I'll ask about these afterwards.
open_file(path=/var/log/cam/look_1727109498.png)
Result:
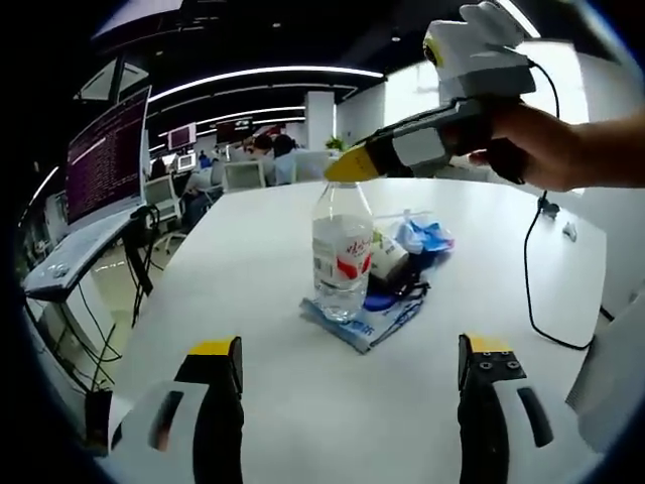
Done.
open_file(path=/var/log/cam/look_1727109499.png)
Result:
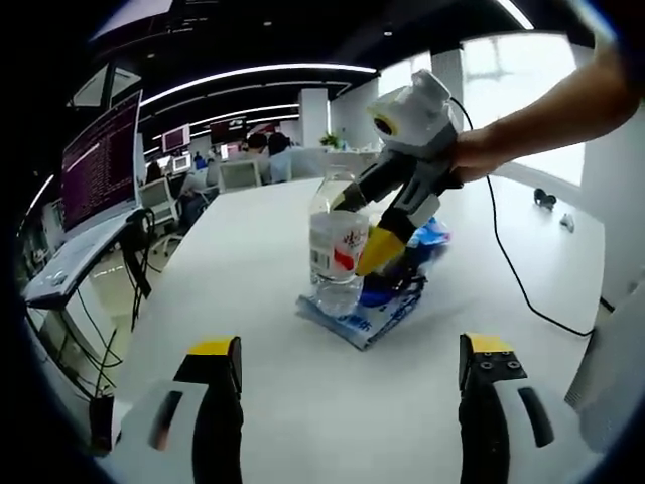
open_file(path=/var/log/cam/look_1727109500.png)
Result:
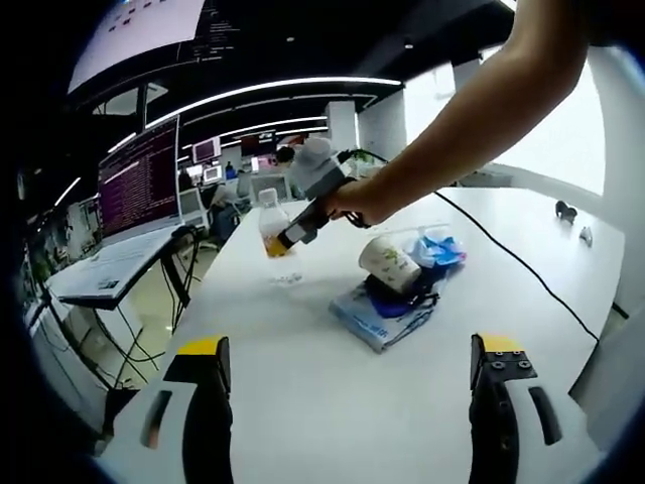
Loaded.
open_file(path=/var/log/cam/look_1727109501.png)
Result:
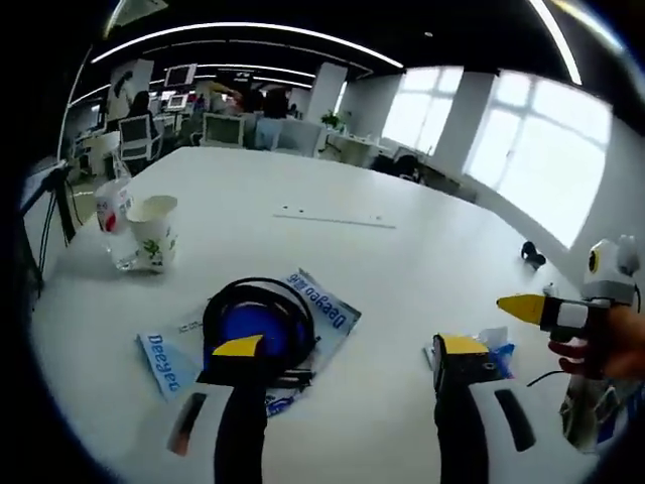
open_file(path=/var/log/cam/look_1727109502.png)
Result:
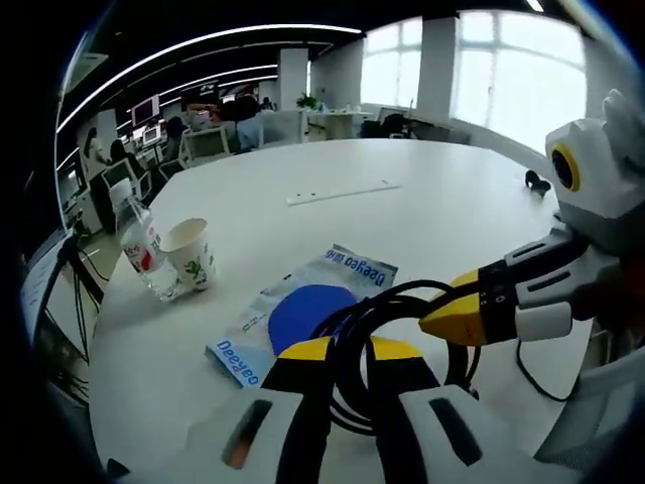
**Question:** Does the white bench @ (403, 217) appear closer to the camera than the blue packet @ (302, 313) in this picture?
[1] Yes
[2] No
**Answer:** [2]

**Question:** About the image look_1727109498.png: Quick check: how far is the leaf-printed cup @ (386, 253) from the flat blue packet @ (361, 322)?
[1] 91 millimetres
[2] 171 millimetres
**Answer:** [1]

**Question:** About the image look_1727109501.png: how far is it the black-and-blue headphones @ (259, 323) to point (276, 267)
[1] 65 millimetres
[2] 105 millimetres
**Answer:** [2]

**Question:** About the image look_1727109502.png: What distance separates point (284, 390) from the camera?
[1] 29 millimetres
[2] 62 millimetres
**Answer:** [2]

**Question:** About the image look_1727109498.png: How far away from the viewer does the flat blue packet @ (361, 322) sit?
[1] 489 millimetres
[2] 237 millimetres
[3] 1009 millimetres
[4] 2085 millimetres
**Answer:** [2]

